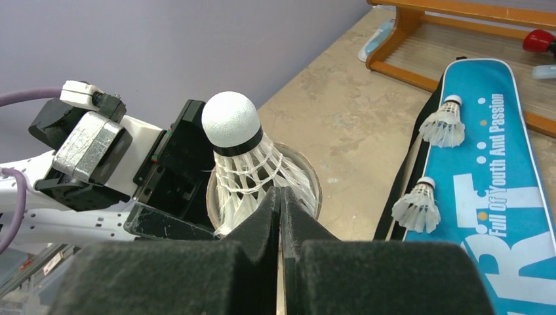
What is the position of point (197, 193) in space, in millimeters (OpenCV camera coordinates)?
(-78, 29, 261)

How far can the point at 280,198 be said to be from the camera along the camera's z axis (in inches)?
4.82

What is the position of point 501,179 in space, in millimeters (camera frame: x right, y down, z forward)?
(310, 25, 401)

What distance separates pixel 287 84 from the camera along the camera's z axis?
30.32 inches

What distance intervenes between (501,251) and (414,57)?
1.438 feet

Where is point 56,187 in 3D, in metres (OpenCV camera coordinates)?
(-0.244, 0.027, 0.303)

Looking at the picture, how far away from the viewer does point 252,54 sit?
719 mm

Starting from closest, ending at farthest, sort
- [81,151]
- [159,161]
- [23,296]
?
[81,151] < [159,161] < [23,296]

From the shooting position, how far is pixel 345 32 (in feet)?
2.733

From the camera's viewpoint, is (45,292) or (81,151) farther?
(45,292)

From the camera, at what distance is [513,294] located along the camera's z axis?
0.340m

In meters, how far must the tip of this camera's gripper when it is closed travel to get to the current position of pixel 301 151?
0.474

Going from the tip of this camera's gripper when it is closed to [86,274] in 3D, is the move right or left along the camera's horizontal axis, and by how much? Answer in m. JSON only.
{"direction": "left", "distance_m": 0.020}

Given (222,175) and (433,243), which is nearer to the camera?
(433,243)

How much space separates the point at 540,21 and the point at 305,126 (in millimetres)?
419

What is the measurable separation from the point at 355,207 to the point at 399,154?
12.7 centimetres

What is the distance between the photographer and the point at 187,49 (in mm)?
633

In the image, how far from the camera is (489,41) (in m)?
0.559

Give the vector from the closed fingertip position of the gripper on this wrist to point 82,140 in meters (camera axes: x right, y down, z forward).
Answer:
(-0.124, -0.029, 0.026)

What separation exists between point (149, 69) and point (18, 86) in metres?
0.228

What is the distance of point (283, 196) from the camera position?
0.407 ft

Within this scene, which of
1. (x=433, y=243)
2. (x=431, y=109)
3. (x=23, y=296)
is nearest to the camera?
(x=433, y=243)

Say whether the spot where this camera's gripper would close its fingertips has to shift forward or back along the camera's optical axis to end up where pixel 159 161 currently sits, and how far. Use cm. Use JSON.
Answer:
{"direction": "forward", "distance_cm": 7.9}

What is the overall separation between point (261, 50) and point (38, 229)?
583mm

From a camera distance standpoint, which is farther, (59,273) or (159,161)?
(59,273)

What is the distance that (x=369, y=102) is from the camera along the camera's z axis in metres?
0.615

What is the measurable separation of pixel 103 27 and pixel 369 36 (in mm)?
603
